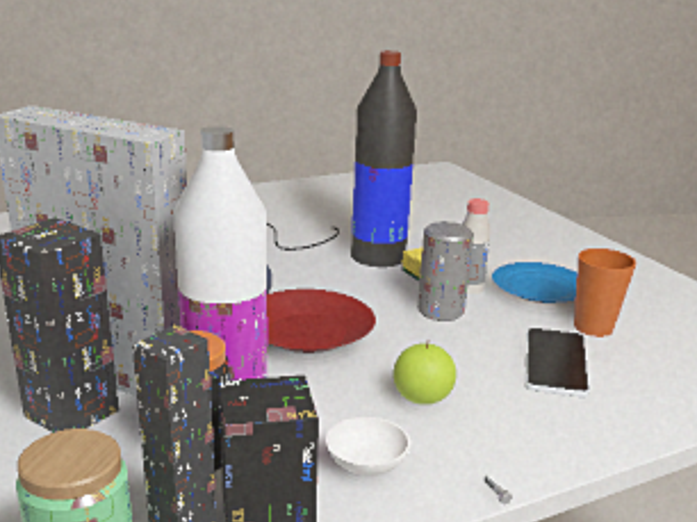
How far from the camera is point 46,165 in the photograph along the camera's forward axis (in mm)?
880

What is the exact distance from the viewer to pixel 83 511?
23.98 inches

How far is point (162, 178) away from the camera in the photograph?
84.5 cm

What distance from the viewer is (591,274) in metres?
1.09

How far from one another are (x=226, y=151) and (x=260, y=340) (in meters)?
0.19

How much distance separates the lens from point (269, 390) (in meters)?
0.73

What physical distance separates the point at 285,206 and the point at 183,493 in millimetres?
923

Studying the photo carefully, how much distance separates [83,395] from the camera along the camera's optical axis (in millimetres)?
867

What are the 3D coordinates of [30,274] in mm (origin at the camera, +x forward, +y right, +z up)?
(802, -297, -14)

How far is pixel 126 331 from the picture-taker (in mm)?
917

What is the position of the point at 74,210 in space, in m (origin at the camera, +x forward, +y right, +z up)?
(0.887, -0.282, 0.050)

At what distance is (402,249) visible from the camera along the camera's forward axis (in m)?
1.32

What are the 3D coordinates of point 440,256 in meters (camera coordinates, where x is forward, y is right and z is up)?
(1.111, 0.121, 0.005)

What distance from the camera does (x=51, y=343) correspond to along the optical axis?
0.82m

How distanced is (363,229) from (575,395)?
45.3 centimetres

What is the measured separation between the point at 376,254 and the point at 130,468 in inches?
23.16
